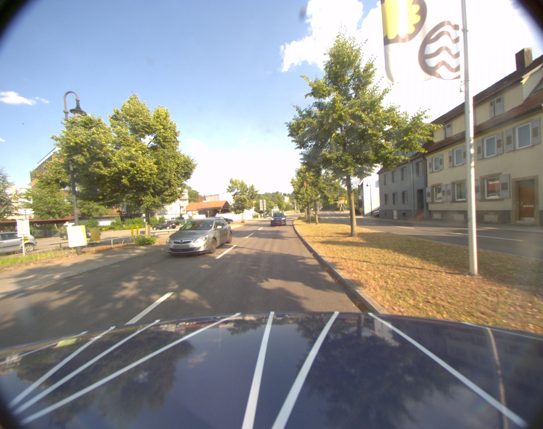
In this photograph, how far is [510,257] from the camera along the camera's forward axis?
5.66 meters

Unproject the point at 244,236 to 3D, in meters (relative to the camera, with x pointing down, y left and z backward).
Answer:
(1.52, 2.18, -14.68)

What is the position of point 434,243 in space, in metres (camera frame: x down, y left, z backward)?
(1.15, -6.98, -8.21)

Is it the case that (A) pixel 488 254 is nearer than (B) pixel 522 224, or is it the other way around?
(A) pixel 488 254

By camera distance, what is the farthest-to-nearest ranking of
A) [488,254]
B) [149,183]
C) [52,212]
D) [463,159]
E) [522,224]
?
[52,212] → [463,159] → [522,224] → [149,183] → [488,254]

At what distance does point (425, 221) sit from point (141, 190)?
24977mm

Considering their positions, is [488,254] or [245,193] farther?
[245,193]

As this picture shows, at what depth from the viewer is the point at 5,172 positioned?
34.4 metres

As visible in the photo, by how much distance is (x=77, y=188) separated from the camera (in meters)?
9.49

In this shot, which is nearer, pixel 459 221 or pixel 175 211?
pixel 459 221

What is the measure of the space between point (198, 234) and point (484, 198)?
20.4 meters

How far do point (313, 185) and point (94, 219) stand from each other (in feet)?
156

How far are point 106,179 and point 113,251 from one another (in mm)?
3638

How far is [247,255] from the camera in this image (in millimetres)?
7718

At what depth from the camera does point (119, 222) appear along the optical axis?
4553 cm

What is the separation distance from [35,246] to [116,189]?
8.67 metres

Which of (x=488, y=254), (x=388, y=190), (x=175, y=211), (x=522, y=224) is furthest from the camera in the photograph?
(x=175, y=211)

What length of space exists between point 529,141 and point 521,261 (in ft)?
39.9

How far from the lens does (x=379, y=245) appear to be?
25.7 feet

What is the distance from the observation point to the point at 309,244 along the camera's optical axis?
927 cm

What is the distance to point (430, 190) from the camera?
19.7m

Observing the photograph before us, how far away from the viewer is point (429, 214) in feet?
65.7

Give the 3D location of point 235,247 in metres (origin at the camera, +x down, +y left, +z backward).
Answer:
(1.59, 1.91, -9.80)
